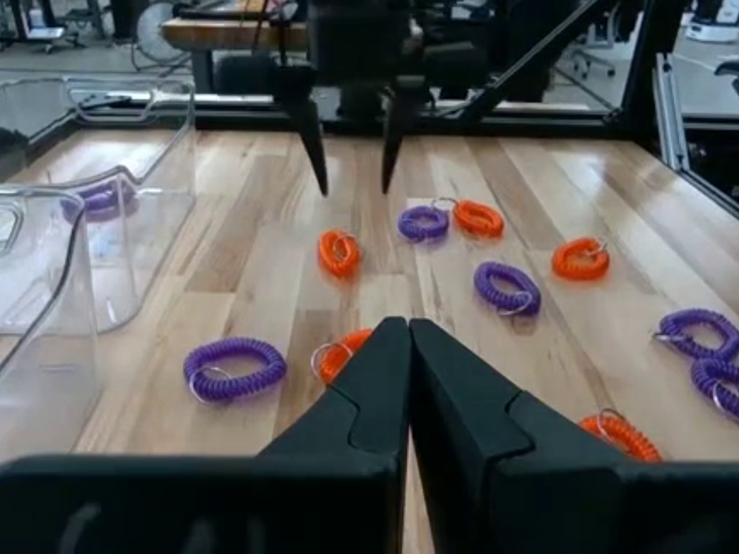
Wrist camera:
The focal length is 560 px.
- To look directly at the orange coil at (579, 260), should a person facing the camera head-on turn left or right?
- left
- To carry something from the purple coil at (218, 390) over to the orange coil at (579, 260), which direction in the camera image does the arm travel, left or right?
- right
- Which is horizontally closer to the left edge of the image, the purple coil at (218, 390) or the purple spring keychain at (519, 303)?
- the purple coil
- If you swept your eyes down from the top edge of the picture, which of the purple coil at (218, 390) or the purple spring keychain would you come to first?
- the purple spring keychain
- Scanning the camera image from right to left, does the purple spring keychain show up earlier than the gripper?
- yes
